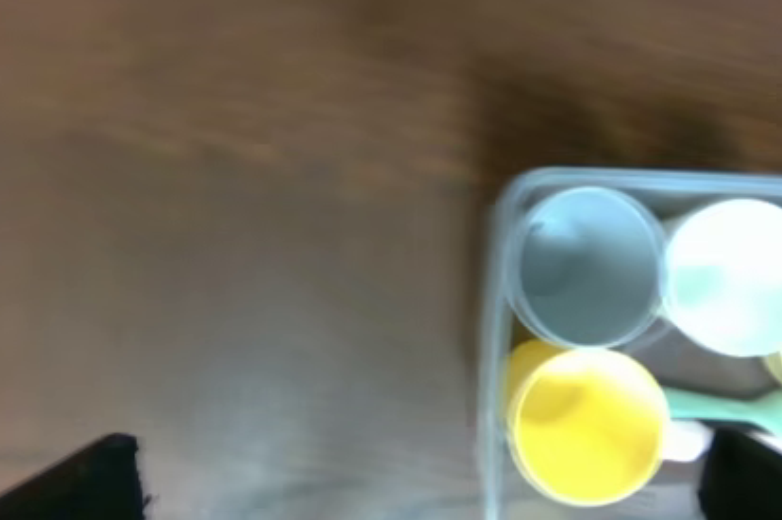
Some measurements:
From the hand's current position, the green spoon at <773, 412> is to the right.
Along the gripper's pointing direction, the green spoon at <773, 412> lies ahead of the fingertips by 231 mm.
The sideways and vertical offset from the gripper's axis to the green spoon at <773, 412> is 230 mm right and 195 mm down.
